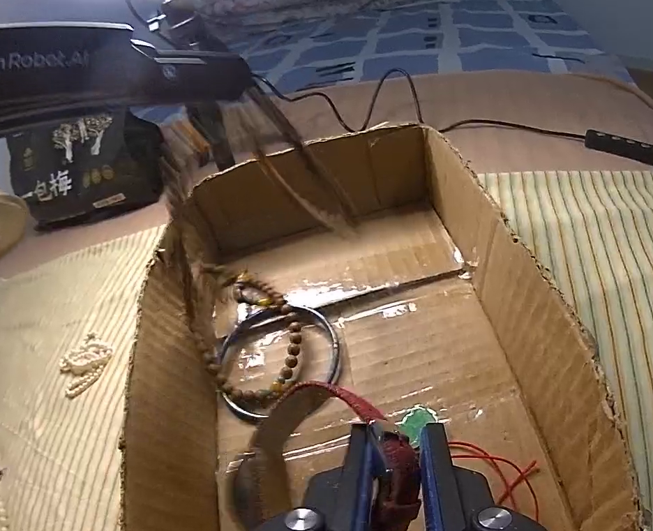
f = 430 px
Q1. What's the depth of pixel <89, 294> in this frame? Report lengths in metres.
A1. 0.346 metres from the camera.

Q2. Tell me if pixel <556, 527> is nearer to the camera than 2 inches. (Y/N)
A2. N

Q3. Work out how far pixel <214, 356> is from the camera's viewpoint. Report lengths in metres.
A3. That's 0.234 metres.

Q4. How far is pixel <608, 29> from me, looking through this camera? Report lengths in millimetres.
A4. I'd say 1147 millimetres.

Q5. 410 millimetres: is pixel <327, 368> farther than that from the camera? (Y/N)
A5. N

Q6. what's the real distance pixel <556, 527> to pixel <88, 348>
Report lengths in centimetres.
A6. Close to 32.3 centimetres.

